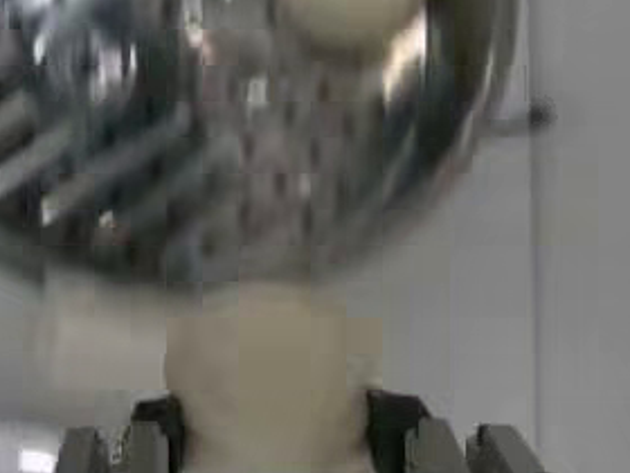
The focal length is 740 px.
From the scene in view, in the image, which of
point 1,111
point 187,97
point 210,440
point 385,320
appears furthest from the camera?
point 385,320

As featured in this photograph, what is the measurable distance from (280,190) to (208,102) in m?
0.056

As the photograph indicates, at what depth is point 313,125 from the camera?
0.377m

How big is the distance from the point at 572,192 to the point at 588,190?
16 mm

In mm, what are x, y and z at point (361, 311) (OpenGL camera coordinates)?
(31, -53, -529)

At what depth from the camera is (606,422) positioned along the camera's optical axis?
51.3 centimetres

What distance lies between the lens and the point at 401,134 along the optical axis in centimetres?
37.4

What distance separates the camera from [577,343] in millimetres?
546

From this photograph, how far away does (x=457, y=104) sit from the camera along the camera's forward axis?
0.344 metres

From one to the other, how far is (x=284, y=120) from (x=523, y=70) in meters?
0.301

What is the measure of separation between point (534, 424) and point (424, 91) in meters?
0.305

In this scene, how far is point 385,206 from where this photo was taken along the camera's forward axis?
341mm

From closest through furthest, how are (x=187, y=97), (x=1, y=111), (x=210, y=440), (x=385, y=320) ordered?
(x=210, y=440) → (x=1, y=111) → (x=187, y=97) → (x=385, y=320)

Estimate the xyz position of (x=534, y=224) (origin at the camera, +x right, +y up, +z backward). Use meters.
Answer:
(0.166, 0.009, -0.585)

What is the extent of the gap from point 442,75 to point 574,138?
244mm

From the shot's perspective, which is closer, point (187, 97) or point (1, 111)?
point (1, 111)

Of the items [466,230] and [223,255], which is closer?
[223,255]

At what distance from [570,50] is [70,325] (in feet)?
1.487

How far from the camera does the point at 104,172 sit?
1.122 ft

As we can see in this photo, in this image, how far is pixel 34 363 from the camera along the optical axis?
0.451 metres

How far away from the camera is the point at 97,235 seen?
1.110 feet

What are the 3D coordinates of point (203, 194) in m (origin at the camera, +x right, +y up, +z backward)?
(-0.055, 0.020, -0.357)
